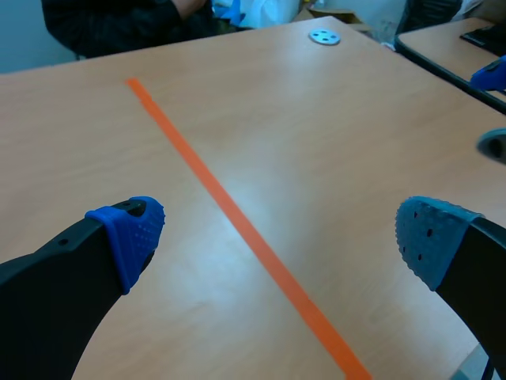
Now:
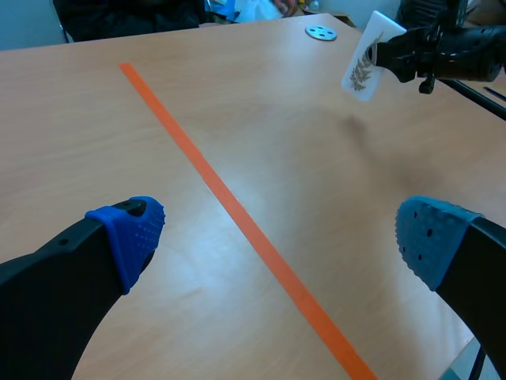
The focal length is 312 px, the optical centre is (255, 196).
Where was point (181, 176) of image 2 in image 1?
[187, 189]
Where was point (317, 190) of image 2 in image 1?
[321, 199]
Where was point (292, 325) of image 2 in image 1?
[297, 336]
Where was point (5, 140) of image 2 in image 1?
[21, 160]
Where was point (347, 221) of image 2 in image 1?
[351, 229]
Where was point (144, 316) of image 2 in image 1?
[153, 329]
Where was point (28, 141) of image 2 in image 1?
[42, 160]
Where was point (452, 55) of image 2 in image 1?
moved
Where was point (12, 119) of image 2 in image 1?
[26, 139]
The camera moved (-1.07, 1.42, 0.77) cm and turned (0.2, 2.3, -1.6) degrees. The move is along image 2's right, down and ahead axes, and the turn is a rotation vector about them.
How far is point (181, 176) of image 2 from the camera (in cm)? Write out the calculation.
Match in image 1: (187, 189)
Lens distortion: small
Without the rotation = (187, 189) rotated by (-0.2, -2.3, 1.6) degrees = (174, 188)
Parallax in y = 188 - 176 = 12 px
Pixels from centre = 188 - 196 = -8 px
Depth = (focal length * move down - pixels from centre * move ahead) / parallax = (312 * 1.42 - (-8) * 0.77) / 12 = (443.04 - (-6.16)) / 12 = 449.2 / 12 = 37.4 cm
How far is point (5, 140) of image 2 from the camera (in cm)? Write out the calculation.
Match in image 1: (21, 160)
Lens distortion: small
Without the rotation = (21, 160) rotated by (-0.2, -2.3, 1.6) degrees = (2, 153)
Parallax in y = 153 - 140 = 13 px
Pixels from centre = 153 - 196 = -43 px
Depth = (focal length * move down - pixels from centre * move ahead) / parallax = (312 * 1.42 - (-43) * 0.77) / 13 = (443.04 - (-33.11)) / 13 = 476.15 / 13 = 36.6 cm
